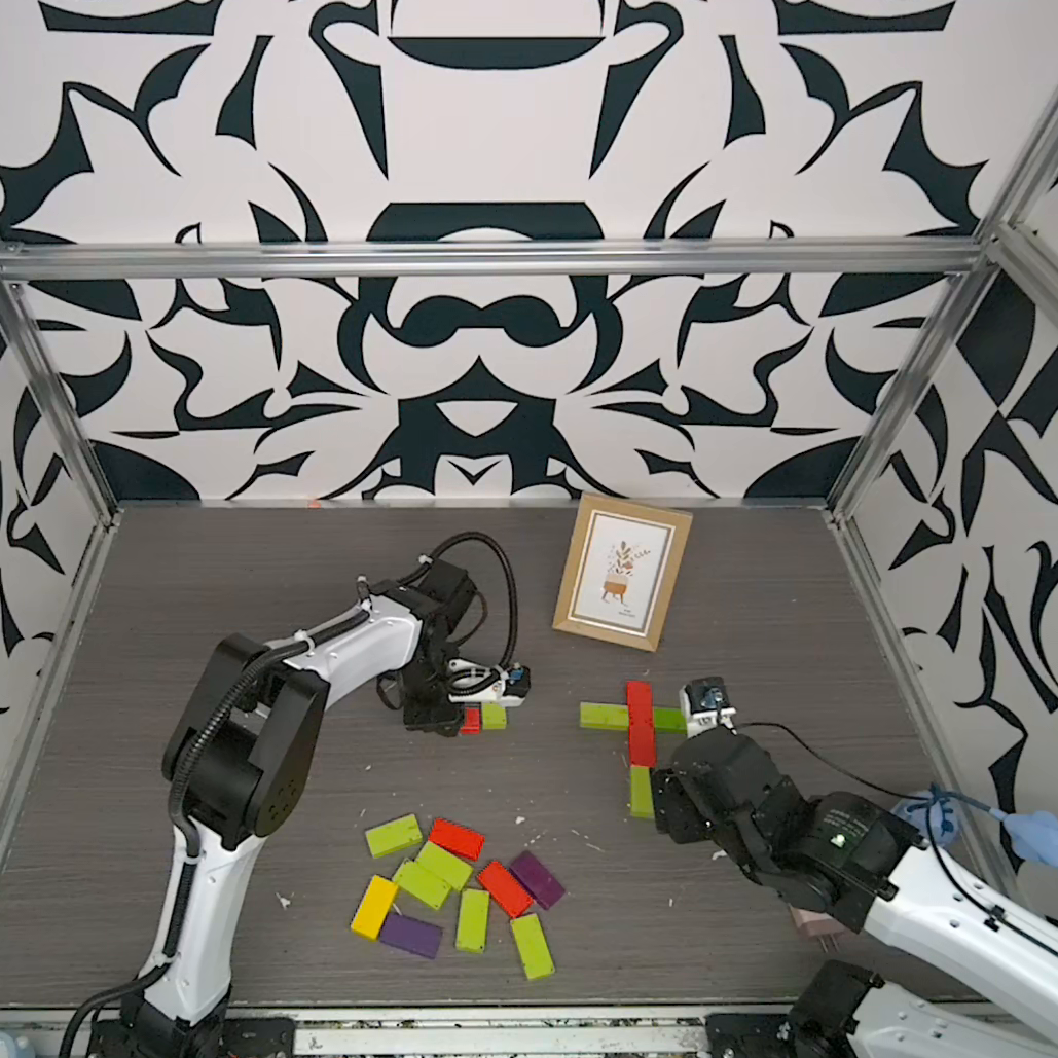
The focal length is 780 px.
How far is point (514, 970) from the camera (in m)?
0.811
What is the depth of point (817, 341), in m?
1.055
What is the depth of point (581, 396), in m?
1.122
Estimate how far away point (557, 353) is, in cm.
106.7
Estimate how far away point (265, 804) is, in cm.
55.5
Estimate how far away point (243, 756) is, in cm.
56.7
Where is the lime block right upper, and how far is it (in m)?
(594, 716), 0.985 m
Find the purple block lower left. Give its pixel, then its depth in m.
(408, 935), 0.830 m
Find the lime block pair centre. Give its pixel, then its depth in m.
(432, 876), 0.860 m
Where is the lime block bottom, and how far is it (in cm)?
(527, 931), 82.5 cm
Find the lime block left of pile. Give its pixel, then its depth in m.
(397, 835), 0.891 m
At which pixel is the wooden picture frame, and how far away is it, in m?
(621, 570), 1.035 m
